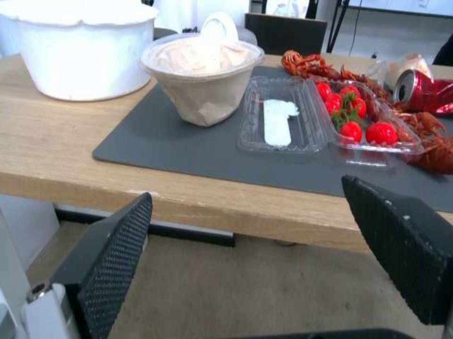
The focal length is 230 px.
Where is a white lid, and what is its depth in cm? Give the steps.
Location: (219, 26)
Opposite edges: (202, 26), (235, 26)
Apparent size = 235 − 202 = 33 px
True size ≈ 6.7 cm
Depth = focal length × true size ÷ apparent size = 230 × 6.7 ÷ 33 = 46.7 cm
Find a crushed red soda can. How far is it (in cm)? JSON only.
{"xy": [417, 93], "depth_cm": 38.4}
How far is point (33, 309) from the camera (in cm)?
6.0
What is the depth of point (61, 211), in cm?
119.2
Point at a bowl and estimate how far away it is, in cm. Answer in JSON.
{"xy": [206, 93], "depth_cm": 27.2}
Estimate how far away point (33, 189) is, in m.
0.234
